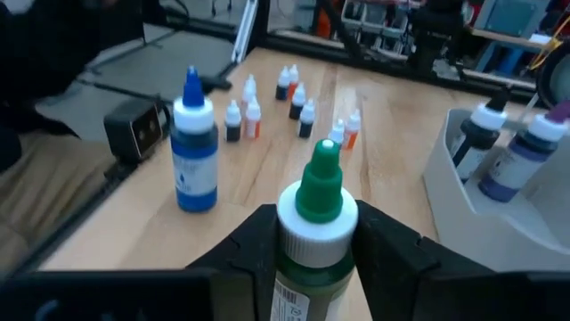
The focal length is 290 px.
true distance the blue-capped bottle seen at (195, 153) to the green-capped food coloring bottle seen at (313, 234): 0.148 meters
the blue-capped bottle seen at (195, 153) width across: 0.033 meters
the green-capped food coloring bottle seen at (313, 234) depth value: 0.087 meters
